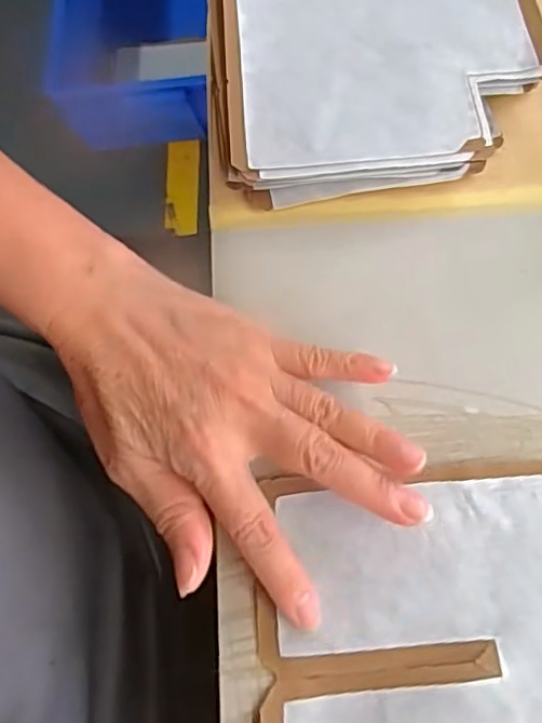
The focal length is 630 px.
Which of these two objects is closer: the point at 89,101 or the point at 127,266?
the point at 127,266

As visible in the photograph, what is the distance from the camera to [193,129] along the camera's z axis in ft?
3.714

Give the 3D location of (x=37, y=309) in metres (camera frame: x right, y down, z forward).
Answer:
(-0.103, -0.027, 0.293)

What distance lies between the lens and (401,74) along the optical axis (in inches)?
13.39

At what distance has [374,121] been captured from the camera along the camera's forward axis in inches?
13.04

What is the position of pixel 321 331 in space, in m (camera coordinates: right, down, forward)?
(0.028, -0.020, 0.347)

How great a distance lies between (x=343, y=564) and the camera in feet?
1.034

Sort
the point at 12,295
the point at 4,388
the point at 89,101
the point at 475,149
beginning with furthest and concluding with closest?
the point at 89,101 > the point at 4,388 > the point at 475,149 > the point at 12,295

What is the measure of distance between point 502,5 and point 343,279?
203mm

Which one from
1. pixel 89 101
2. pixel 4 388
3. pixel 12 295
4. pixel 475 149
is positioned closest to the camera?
pixel 12 295

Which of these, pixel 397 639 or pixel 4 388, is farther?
pixel 4 388

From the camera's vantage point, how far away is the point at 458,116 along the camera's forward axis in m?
0.330

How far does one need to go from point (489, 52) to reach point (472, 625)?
0.977 feet

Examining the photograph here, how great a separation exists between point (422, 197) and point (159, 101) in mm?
838

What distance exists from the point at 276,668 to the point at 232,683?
0.062 ft

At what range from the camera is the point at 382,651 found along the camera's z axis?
30.7cm

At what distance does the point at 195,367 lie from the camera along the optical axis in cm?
29.1

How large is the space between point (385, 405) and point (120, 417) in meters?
0.127

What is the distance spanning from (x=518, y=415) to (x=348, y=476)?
0.323ft

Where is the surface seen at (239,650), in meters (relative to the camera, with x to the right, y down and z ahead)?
(-0.011, 0.114, 0.310)

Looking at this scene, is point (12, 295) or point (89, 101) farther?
point (89, 101)

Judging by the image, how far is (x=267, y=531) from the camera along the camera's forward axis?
29.6cm

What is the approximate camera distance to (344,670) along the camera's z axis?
30.6cm
